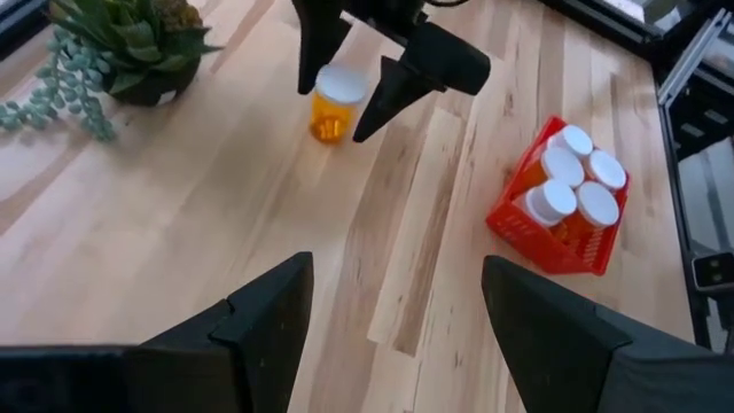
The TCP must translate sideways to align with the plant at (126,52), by 179 millimeters to the left.
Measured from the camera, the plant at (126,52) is 254 millimeters away.
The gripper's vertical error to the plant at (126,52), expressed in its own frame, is 71 millimeters up.
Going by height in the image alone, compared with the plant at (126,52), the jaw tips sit lower.
